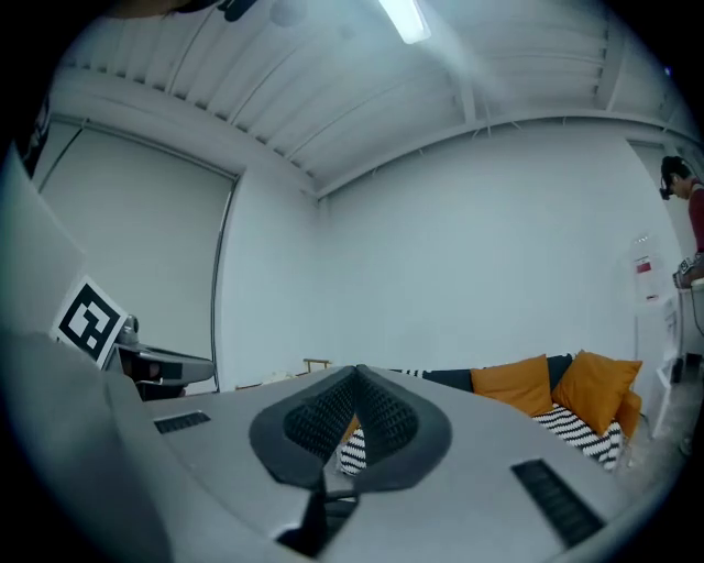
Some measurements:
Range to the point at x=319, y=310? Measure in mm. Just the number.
2341
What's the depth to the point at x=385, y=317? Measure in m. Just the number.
1.85
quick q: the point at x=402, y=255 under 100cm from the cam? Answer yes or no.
no
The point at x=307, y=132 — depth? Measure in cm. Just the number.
170
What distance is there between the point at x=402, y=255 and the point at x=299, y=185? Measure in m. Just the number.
1.87
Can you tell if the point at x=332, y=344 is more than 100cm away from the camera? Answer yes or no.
yes
